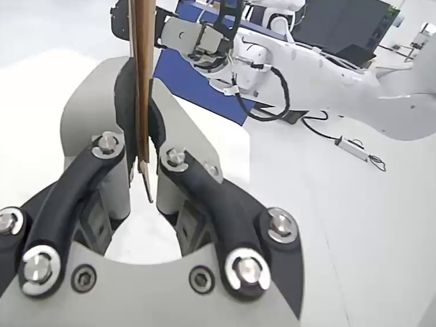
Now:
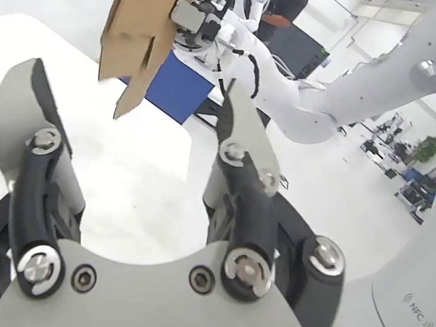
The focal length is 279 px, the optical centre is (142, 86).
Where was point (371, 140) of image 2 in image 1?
out of view
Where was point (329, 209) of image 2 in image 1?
out of view
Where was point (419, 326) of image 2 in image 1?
out of view
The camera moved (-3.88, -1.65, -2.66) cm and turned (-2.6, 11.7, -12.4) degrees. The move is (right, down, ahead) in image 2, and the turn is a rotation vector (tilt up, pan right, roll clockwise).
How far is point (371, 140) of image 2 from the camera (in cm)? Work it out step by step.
Same point in image 1: out of view, so can't triangulate
Depth: about 642.7 cm
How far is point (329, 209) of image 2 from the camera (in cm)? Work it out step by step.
Same point in image 1: out of view, so can't triangulate
Depth: about 292.7 cm
